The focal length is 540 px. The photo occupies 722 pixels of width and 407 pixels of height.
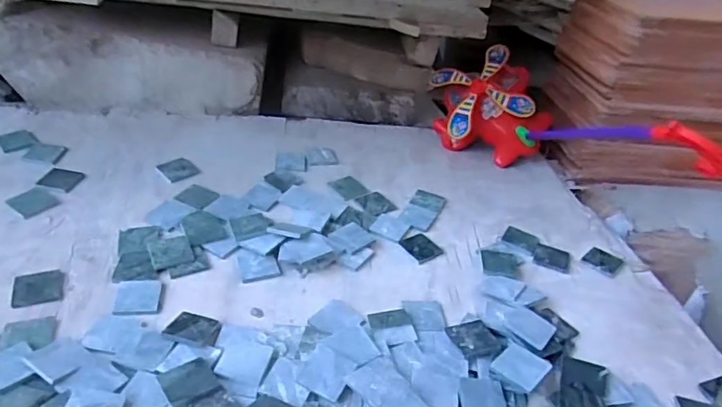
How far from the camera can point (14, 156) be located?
866mm

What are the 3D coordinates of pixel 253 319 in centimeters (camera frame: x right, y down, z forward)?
(-13.0, 14.0, 65.6)

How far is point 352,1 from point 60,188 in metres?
0.563

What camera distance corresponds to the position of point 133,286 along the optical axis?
0.680 metres

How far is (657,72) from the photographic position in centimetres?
90.3

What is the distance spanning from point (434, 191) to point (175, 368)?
1.679 feet

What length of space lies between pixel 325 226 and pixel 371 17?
426mm

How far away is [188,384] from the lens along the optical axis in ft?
1.815

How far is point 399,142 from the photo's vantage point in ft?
3.427

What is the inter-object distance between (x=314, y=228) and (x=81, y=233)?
32.1cm

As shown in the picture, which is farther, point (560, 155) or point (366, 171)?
point (560, 155)

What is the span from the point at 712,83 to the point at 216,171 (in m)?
0.875

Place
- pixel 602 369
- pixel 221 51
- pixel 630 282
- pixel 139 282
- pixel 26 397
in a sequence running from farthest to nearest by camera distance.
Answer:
pixel 221 51
pixel 630 282
pixel 139 282
pixel 602 369
pixel 26 397

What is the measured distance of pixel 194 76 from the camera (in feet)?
3.343

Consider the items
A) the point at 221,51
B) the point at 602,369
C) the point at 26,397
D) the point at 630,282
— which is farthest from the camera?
the point at 221,51

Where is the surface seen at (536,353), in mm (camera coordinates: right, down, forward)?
(200, 170, 614)

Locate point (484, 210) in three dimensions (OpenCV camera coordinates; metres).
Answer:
(0.204, 0.011, 0.890)

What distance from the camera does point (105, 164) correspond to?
879mm

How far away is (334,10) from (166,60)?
32.3 cm

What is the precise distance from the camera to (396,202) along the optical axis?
869mm

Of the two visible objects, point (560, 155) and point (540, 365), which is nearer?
point (540, 365)

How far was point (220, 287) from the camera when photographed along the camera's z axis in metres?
0.691

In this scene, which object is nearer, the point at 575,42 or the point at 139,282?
the point at 139,282
